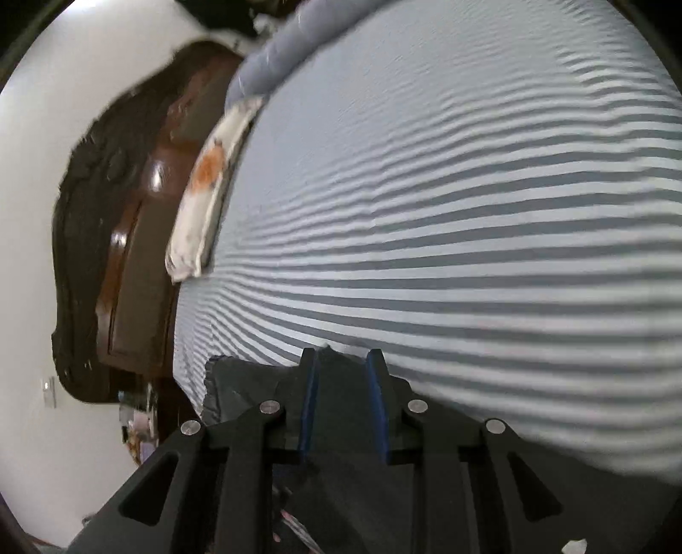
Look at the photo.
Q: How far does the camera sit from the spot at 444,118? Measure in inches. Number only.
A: 7.8
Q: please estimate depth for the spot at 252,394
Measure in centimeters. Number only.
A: 30.3
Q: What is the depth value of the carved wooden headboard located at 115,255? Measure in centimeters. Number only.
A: 80.6
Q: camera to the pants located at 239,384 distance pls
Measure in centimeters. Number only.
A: 33.3
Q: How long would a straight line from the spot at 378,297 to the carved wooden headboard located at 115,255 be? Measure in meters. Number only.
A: 1.151
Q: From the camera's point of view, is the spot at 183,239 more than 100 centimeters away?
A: no
